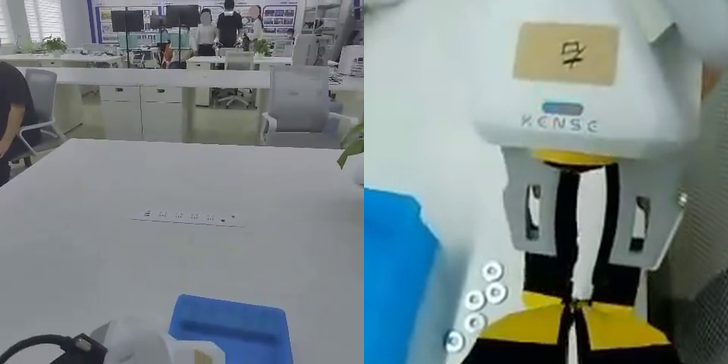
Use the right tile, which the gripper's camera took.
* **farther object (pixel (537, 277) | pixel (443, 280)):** pixel (443, 280)
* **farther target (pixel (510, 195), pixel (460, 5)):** pixel (460, 5)
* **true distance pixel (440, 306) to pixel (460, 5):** 45 cm
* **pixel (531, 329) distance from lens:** 9 cm
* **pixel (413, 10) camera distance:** 52 cm
